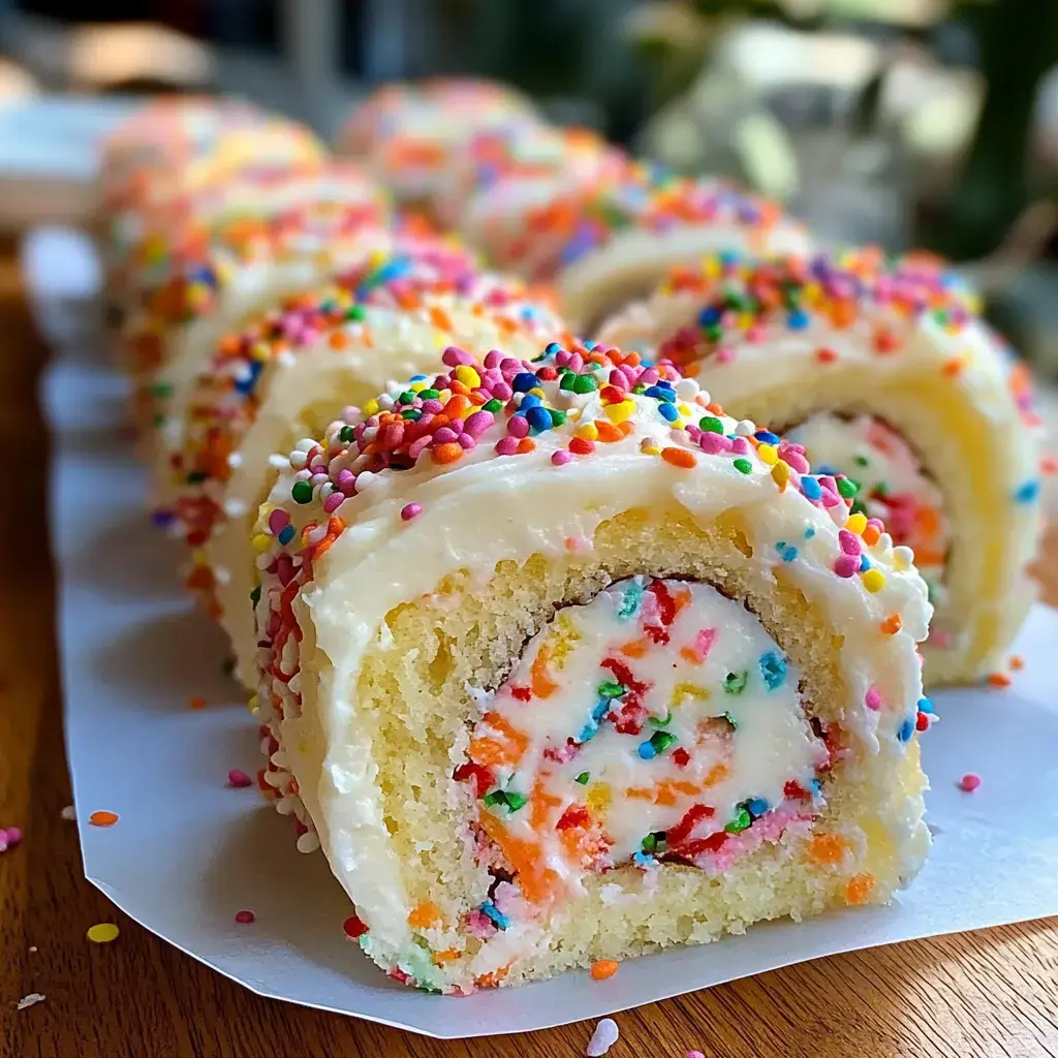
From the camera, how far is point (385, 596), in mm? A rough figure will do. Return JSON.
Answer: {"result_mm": 196}
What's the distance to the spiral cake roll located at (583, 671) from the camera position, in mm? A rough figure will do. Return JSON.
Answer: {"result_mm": 205}
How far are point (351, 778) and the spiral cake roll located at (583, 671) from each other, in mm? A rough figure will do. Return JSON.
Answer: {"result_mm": 26}
